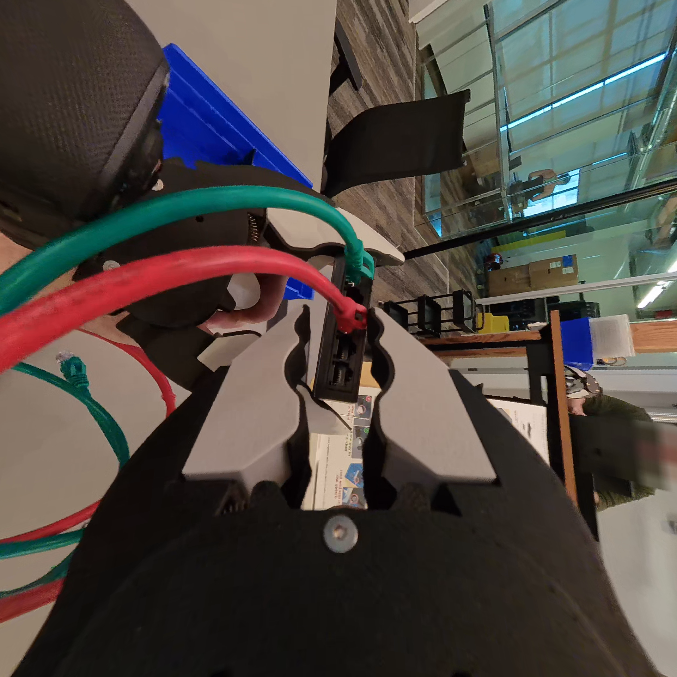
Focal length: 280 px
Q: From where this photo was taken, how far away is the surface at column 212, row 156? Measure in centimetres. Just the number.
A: 45.8
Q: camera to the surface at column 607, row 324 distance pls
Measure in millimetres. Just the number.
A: 1207
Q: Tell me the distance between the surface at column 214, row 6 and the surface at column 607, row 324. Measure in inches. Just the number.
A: 64.6
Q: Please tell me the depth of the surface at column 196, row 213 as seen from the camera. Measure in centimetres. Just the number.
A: 7.5
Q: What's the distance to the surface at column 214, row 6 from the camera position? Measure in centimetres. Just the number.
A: 55.6
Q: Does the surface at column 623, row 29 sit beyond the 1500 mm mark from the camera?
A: yes
